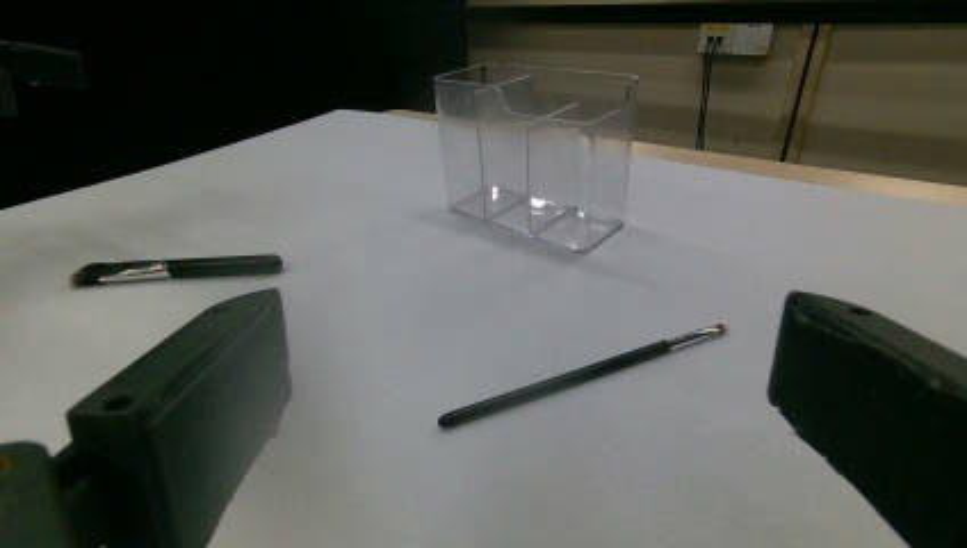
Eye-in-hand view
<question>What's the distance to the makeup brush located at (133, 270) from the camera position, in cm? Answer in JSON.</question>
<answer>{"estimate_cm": 32.7}</answer>
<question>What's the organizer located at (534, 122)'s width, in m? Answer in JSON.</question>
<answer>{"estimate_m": 0.132}</answer>
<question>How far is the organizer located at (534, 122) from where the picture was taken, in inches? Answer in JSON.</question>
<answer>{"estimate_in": 11.6}</answer>
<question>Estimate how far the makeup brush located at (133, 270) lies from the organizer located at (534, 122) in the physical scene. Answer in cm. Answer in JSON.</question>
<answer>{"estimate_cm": 28.0}</answer>
